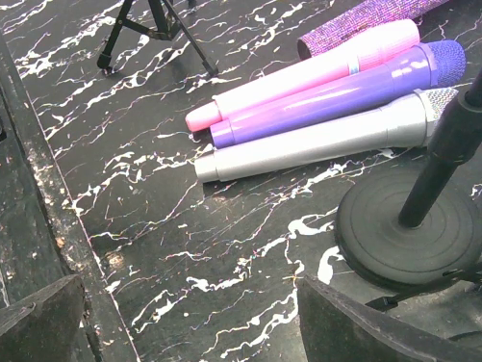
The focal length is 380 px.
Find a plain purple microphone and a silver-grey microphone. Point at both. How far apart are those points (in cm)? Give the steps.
Plain purple microphone: pixel (434, 64), depth ≈ 32.6 cm
Silver-grey microphone: pixel (401, 124), depth ≈ 31.7 cm
Gap in the image plane ≈ 6.5 cm
Depth gap = 32.6 − 31.7 = 0.9 cm
Straight-line distance = √(gap in the image plane² + depth gap²) = √(6.5² + 0.9²) = 6.6 cm
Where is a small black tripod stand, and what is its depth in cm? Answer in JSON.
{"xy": [168, 23], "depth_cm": 46.9}
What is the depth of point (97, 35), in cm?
53.2
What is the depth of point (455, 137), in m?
0.200
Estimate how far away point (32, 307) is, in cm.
10.6
